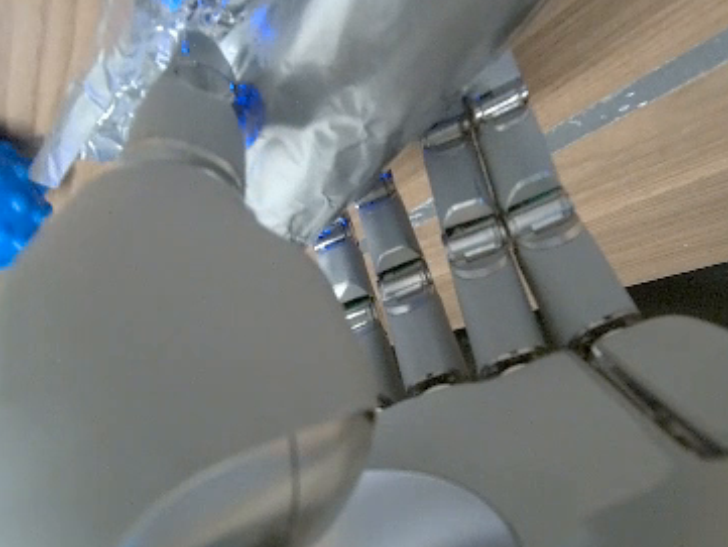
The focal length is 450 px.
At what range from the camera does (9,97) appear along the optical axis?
0.19m

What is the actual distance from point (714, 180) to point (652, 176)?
0.04 metres

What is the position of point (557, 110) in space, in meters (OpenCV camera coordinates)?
(0.086, -0.066, 0.198)

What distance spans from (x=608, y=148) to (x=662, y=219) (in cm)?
10.6

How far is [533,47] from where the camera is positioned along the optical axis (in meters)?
0.17

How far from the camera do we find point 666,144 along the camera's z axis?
22.0 centimetres

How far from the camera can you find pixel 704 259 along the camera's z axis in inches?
14.04

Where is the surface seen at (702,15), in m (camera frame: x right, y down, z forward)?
(0.117, -0.082, 0.154)

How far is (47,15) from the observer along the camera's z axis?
152 millimetres

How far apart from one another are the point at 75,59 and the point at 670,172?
28.5cm

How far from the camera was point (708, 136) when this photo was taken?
21.4 centimetres

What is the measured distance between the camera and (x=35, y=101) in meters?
0.19

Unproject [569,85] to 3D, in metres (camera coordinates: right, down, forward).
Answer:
(0.085, -0.070, 0.184)

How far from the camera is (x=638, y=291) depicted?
1.446ft

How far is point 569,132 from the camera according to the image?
0.21 m
